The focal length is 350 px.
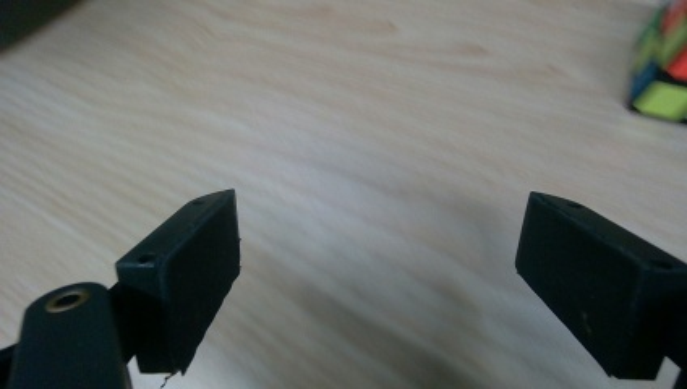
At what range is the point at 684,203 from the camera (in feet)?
0.428

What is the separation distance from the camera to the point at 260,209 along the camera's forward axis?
143 mm

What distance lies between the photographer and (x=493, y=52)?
17.8cm

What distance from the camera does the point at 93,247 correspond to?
0.458ft

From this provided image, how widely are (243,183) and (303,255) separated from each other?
0.139ft

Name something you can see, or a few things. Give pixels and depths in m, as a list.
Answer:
- multicoloured puzzle cube [663, 76]: 0.135 m

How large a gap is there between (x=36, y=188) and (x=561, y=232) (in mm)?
202

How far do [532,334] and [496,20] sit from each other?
162 millimetres

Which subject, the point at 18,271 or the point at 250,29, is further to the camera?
the point at 250,29

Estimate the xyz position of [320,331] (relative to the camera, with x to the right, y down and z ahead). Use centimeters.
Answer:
(-0.8, 4.6, 11.8)

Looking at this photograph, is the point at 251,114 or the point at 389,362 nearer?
the point at 389,362

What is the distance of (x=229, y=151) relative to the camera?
0.159 metres

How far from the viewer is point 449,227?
0.133m

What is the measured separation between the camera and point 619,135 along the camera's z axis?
0.484ft

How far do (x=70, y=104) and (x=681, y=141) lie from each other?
0.284 metres

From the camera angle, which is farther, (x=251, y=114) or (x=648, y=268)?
(x=251, y=114)

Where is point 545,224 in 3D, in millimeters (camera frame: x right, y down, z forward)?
(49, 7, 84)

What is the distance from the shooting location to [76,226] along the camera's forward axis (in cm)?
14.5
